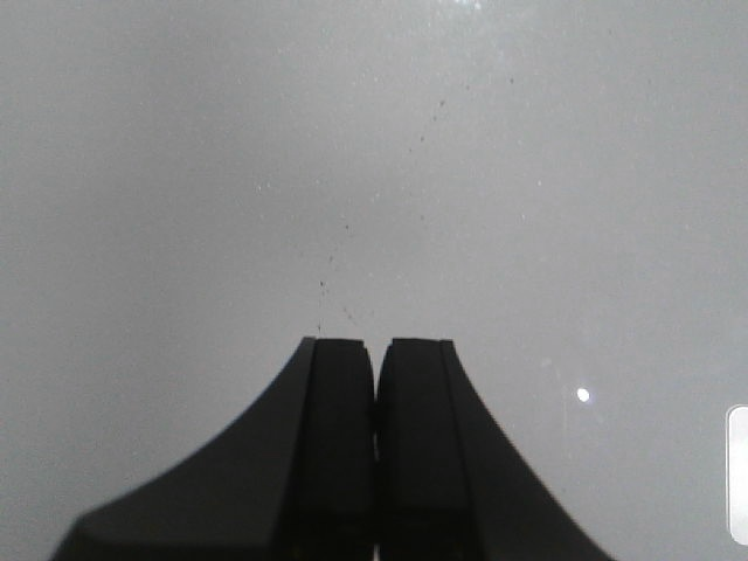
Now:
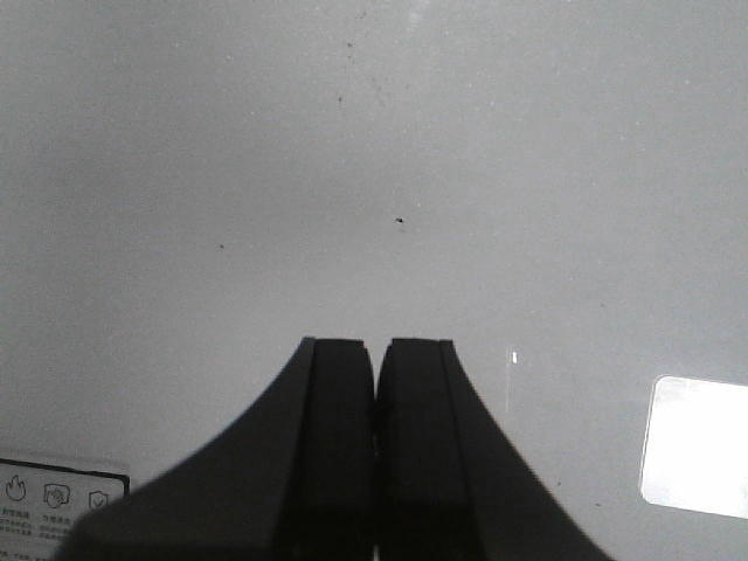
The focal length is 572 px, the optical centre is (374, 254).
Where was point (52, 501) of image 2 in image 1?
out of view
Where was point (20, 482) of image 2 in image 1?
out of view
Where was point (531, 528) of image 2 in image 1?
on the gripper
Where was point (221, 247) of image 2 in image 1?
hidden
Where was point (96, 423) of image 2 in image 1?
out of view
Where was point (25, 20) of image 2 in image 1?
[54, 279]
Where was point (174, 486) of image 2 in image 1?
on the gripper
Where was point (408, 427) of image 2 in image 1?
on the gripper
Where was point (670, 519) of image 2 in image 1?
out of view
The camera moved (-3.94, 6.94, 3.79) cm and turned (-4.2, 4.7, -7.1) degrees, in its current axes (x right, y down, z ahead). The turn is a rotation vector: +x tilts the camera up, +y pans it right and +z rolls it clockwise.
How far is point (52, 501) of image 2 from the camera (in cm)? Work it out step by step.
Match in image 1: out of view, so can't triangulate
Depth ~ 24.9 cm
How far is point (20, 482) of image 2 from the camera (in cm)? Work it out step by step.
Match in image 1: out of view, so can't triangulate
Depth ~ 25.1 cm
